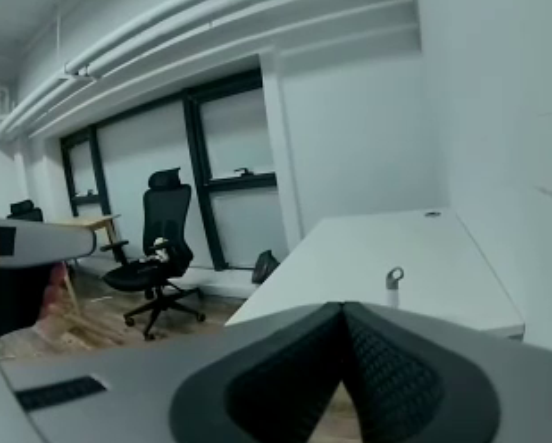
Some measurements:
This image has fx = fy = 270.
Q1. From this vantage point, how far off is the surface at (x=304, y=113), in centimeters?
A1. 167.3

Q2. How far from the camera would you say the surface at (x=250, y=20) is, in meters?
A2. 1.556

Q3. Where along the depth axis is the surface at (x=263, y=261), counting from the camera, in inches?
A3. 90.7

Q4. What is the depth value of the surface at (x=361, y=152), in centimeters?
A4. 158.9

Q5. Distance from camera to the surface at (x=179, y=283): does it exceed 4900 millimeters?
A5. Nope.

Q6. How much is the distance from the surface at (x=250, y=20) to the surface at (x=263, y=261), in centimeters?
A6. 184.3

